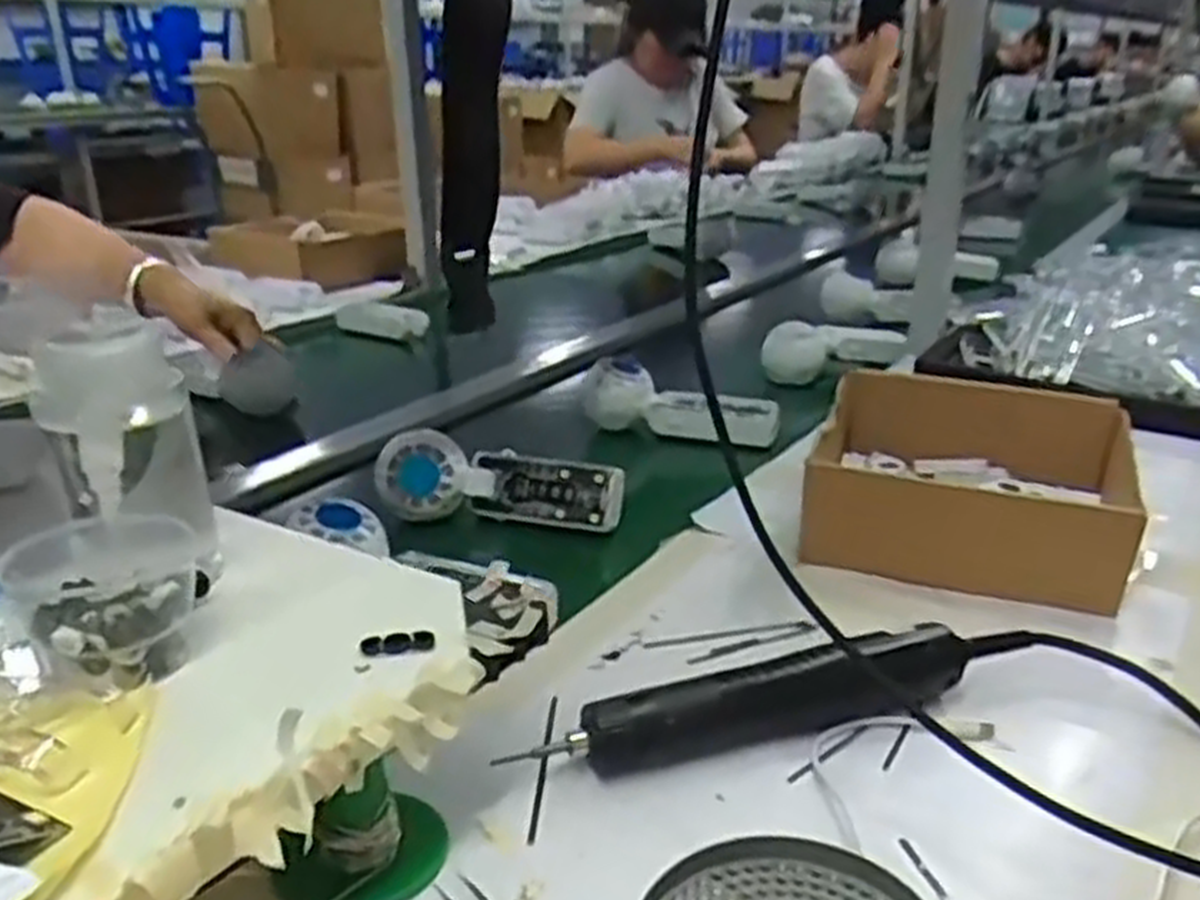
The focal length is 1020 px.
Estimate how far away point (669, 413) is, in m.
0.840
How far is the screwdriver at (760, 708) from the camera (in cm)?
49.6
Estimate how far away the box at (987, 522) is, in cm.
70.3
